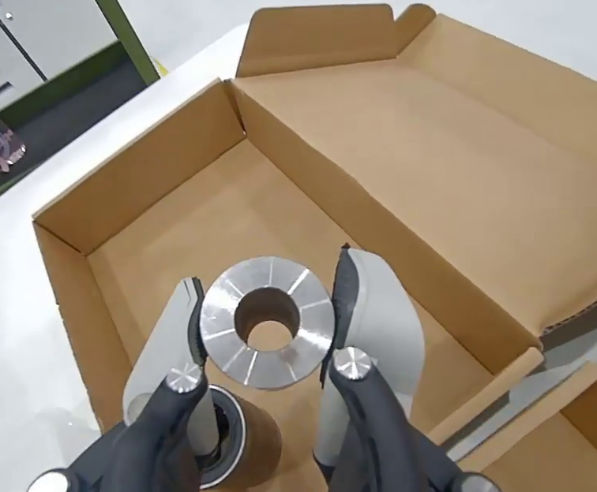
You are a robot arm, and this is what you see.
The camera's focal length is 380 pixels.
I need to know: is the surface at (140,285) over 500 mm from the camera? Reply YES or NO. NO.
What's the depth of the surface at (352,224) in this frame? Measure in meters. 0.280 m.
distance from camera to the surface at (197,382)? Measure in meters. 0.083 m.
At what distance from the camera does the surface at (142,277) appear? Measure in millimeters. 327 mm.
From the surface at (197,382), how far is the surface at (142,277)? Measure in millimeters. 270 mm.
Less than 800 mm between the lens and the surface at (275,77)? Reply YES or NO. YES.
